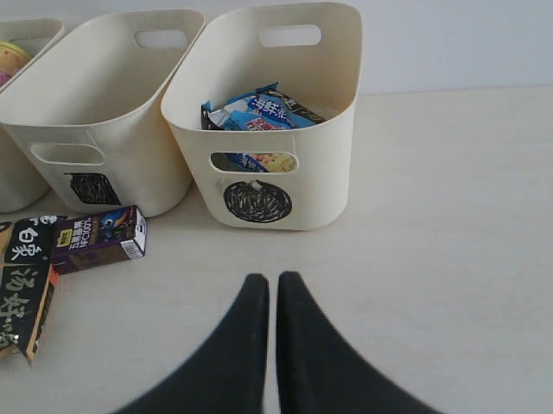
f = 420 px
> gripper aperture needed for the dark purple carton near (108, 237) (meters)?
It measures about 0.055 meters.
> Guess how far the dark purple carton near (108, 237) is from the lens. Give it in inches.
The dark purple carton near (108, 237) sits about 17.1 inches away.
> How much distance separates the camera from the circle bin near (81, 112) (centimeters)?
Its depth is about 54.3 centimeters.
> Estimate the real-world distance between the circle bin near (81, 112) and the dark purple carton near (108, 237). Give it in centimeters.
I get 19.8 centimeters.
